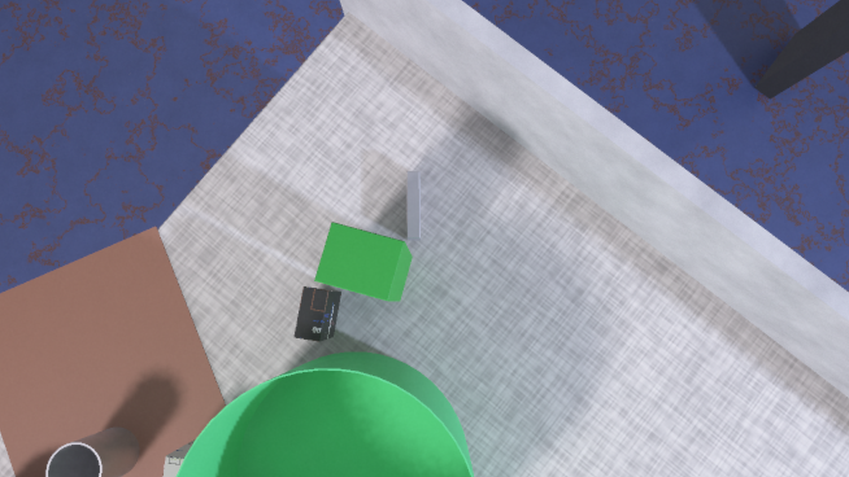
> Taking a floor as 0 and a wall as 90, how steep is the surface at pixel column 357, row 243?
approximately 0°
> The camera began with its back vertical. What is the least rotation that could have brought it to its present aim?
approximately 84°
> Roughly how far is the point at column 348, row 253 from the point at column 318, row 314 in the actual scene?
approximately 119 mm
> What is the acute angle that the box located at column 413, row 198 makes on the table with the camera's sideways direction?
approximately 89°
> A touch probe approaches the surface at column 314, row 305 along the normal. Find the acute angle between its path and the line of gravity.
approximately 0°
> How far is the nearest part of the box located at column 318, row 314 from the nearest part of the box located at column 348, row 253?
approximately 7 mm
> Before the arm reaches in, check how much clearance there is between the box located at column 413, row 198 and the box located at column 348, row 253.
approximately 17 mm
